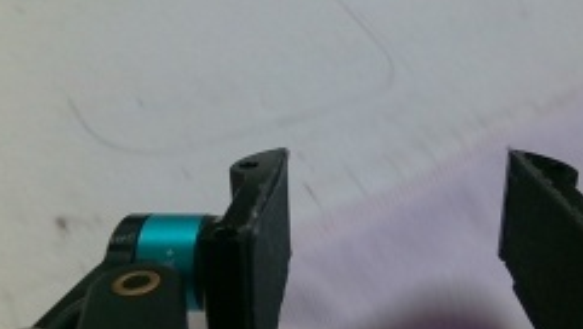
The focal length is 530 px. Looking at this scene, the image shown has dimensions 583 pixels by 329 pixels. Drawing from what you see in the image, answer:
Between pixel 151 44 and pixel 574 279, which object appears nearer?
pixel 574 279

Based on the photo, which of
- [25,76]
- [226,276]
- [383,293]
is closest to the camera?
[226,276]

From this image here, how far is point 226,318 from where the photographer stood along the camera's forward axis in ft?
0.25

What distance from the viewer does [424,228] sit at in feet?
0.62

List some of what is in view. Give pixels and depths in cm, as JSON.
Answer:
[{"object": "cloth", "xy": [434, 262], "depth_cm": 18.2}]

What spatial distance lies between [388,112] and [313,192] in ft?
0.20

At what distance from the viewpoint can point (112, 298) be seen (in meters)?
0.07

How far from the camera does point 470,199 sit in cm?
20.5

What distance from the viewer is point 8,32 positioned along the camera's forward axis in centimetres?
21.9

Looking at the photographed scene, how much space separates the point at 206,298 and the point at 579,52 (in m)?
0.30

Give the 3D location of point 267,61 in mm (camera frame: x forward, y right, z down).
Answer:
(237, -10, -46)

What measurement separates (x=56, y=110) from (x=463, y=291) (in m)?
0.16

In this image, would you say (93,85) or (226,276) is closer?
(226,276)

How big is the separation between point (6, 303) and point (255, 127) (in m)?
0.10

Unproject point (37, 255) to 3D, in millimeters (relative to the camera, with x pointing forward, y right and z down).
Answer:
(160, -73, 26)

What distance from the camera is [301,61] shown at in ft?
0.79

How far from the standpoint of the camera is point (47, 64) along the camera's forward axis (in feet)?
0.69

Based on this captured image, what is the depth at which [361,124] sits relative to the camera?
0.22m
